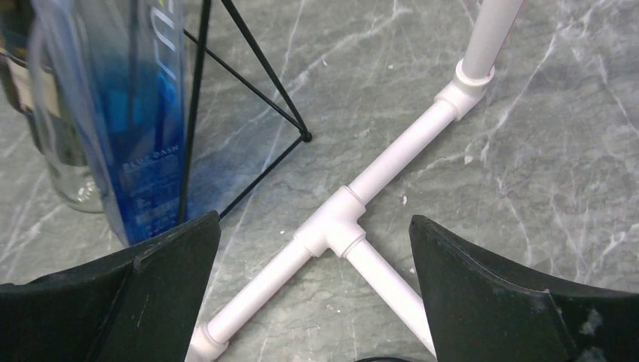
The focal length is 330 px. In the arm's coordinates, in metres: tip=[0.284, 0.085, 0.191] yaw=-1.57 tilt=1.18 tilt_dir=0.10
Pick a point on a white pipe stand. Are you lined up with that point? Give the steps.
White pipe stand: at (331, 231)
Spot straight below the gripper: (356, 249)
Gap right in the picture ≈ -0.023 m
Gap up in the picture ≈ 0.016 m
Picture right, in the arm's axes = (cos(yaw), sin(yaw)) = (cos(-1.57), sin(-1.57)) = (0.001, -1.000)
Picture up, in the arm's axes = (-sin(yaw), cos(yaw)) = (1.000, 0.001)
Move = gap right × picture right + gap up × picture up = -0.023 × (0.001, -1.000) + 0.016 × (1.000, 0.001) = (0.016, 0.023) m
Goal = tip + move = (0.284, 0.085) + (0.016, 0.023) = (0.300, 0.108) m
Length of the move = √(0.016² + 0.023²) = 0.028 m
Lined up (within 0.02 m)? 0.028 ≥ 0.02, so no
